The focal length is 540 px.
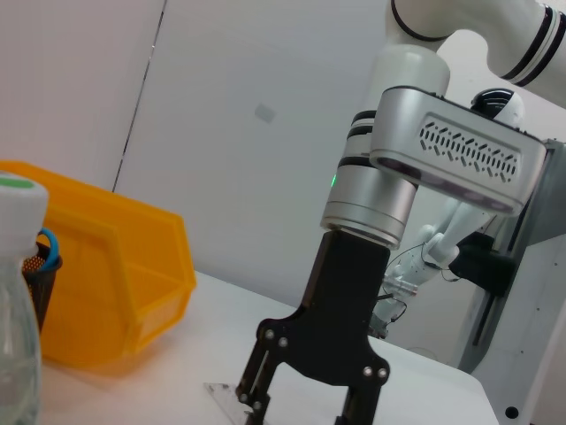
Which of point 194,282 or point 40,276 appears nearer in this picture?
point 40,276

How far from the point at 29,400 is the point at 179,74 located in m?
0.699

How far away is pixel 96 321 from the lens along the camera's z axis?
0.414 meters

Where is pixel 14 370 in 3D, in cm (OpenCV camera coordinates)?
(-7.6, 4.5, 15.8)

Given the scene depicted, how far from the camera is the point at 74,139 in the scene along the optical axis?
0.722 m

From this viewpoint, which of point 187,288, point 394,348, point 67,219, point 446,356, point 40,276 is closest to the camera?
point 40,276

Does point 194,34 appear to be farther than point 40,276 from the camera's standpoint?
Yes

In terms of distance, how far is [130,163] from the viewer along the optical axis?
82.7cm

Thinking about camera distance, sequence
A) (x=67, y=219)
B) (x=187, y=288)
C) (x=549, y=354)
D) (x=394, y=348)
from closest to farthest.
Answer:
(x=67, y=219), (x=187, y=288), (x=394, y=348), (x=549, y=354)

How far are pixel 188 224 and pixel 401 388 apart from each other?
0.395 m

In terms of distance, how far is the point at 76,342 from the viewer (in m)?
0.420

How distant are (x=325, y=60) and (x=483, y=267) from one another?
134.7 centimetres

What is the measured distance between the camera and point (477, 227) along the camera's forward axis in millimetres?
1816

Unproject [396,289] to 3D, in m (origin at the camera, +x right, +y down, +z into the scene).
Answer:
(0.428, 0.269, 1.932)

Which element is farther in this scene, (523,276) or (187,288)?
(523,276)

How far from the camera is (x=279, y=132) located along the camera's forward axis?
2.628 ft

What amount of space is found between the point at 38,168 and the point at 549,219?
1706mm

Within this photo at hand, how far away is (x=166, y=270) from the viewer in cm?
53.0

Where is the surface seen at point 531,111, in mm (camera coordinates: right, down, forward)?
(1065, -435, 2282)

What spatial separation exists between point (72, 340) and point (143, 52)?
0.511 meters

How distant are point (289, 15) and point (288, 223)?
11.93 inches

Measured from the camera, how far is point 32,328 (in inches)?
6.57

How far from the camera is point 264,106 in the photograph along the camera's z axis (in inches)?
31.48
